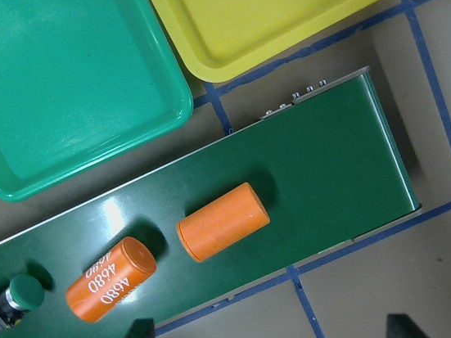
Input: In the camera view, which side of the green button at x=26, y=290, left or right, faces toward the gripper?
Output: right
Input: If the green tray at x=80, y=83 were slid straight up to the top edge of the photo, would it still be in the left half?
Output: yes
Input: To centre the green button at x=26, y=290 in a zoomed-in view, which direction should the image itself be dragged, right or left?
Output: right
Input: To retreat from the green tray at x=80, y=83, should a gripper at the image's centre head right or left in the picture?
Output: right
